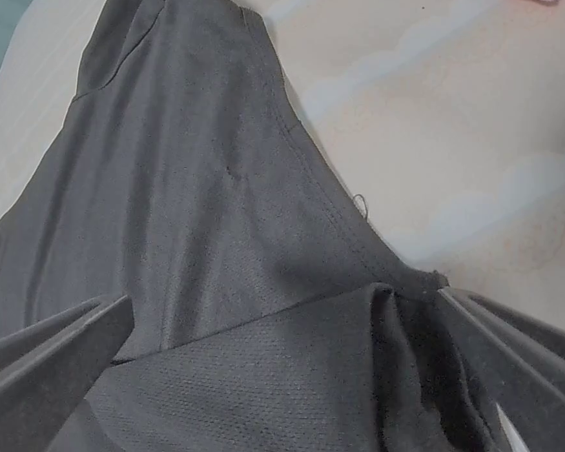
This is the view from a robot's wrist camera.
depth reading for the spot at (149,228): 19.5 centimetres
depth reading for the spot at (561,284): 9.2 centimetres
depth reading for the spot at (211,79): 17.5 centimetres
depth reading for the spot at (531,112): 10.0 centimetres
